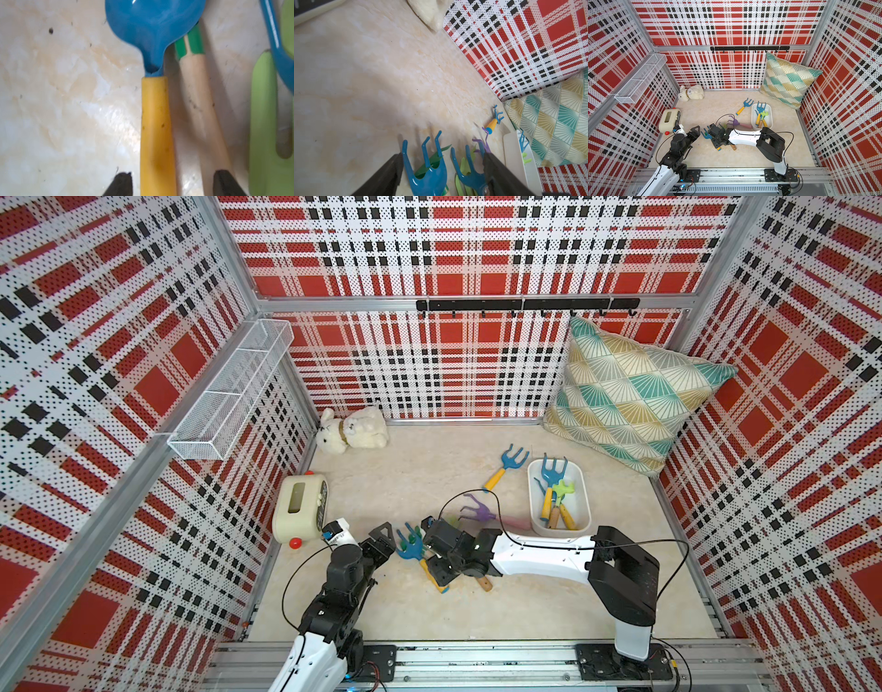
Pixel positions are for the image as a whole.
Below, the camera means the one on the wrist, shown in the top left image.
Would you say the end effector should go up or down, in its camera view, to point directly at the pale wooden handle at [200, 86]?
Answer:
Up.
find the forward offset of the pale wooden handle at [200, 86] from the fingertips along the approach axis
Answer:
4.6 cm.
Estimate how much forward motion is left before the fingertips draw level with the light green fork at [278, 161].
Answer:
2.7 cm.
